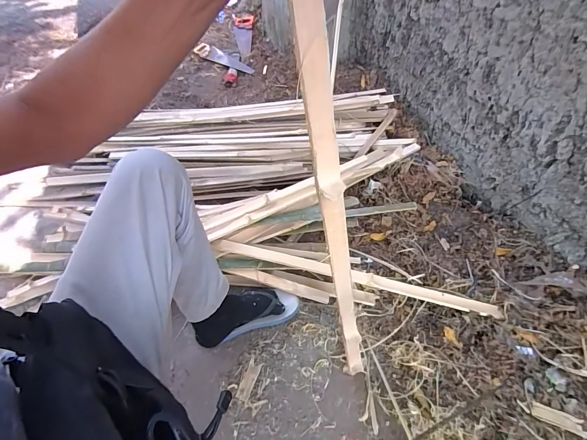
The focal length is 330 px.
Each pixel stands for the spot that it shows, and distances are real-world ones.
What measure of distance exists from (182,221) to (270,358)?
0.423 m

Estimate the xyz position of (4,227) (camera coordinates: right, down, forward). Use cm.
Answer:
(-89.0, 2.4, 102.2)

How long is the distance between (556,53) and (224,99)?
120.8 cm

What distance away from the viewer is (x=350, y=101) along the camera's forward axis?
1193mm

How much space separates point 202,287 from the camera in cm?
65.6

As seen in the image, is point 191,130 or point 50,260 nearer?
point 50,260

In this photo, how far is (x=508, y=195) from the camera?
3.104 ft

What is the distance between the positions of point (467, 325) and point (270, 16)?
1.759 m

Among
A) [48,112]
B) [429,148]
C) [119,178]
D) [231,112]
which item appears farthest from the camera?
[231,112]

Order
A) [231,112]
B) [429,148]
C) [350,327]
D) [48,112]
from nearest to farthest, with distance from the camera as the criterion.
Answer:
1. [48,112]
2. [350,327]
3. [429,148]
4. [231,112]

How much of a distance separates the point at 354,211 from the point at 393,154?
28.3cm

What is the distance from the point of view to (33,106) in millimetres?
315

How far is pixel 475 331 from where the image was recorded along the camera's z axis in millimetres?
770

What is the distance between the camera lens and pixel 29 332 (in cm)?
28.1

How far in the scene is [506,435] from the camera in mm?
628

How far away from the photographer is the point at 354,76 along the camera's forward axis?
4.519 ft

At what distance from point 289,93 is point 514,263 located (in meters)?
1.041

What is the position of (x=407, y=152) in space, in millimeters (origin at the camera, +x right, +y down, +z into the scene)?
(371, -220, 1084)

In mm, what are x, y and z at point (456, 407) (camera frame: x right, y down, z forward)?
(328, 379, 671)

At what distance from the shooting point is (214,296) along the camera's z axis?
0.701 m

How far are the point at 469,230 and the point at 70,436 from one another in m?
0.978

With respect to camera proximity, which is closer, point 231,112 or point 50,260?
point 50,260

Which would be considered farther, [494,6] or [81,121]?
[494,6]
